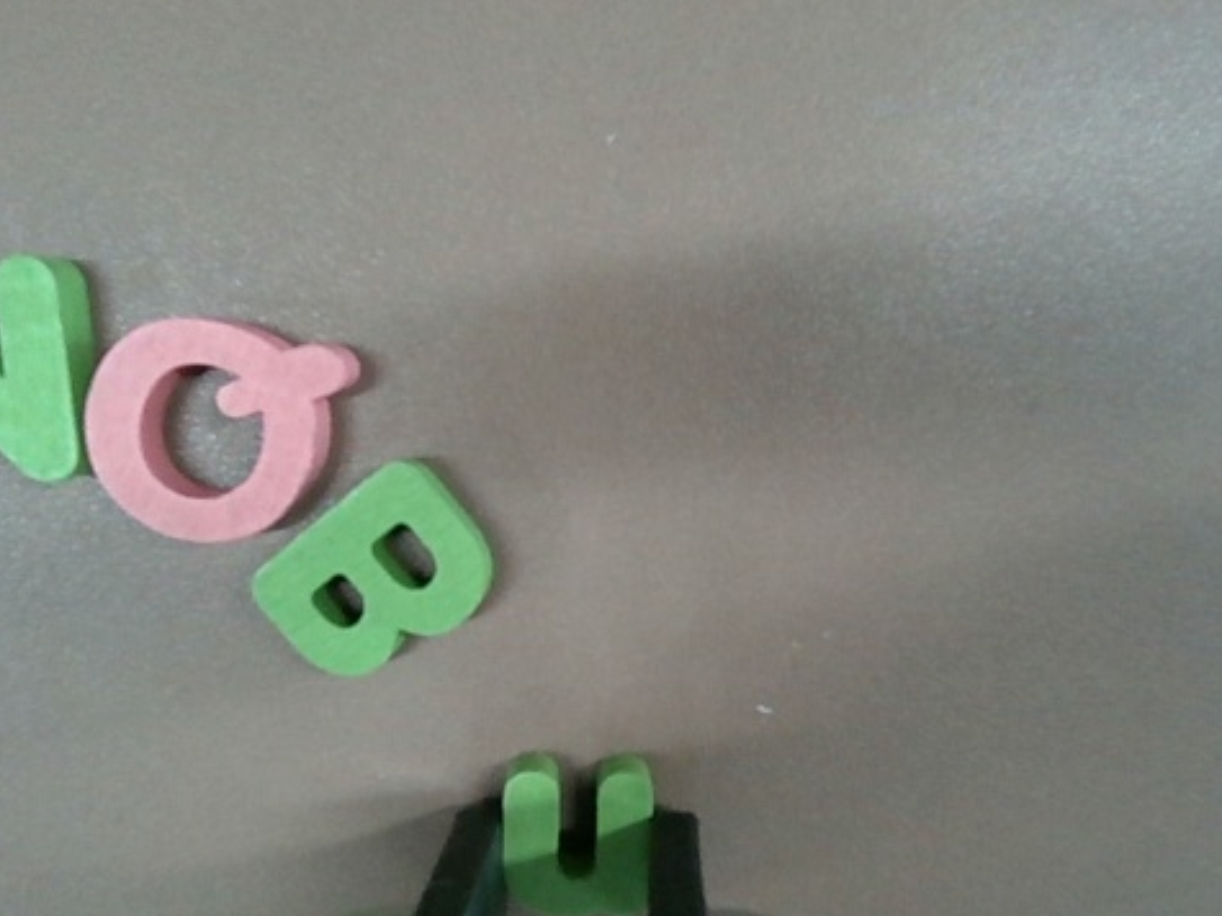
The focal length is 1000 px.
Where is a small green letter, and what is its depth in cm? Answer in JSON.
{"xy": [346, 551], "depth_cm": 14.4}
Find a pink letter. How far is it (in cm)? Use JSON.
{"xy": [286, 384], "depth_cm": 14.0}
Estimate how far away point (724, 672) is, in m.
0.158
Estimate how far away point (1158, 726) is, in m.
0.162
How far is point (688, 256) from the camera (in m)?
0.147
